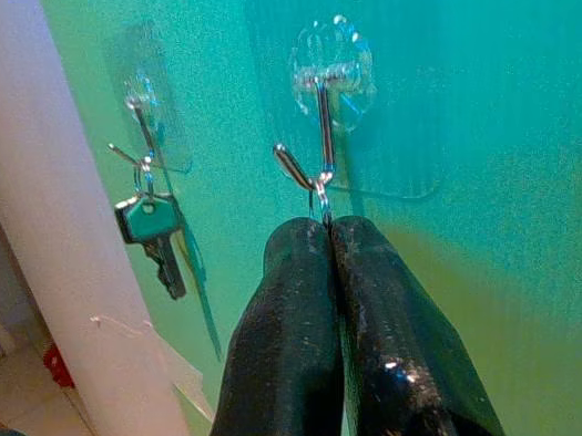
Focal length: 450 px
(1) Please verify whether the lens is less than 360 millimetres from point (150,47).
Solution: yes
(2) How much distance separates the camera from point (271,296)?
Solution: 70 millimetres
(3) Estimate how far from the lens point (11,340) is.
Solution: 1242 millimetres
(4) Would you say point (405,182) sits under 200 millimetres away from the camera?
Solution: yes
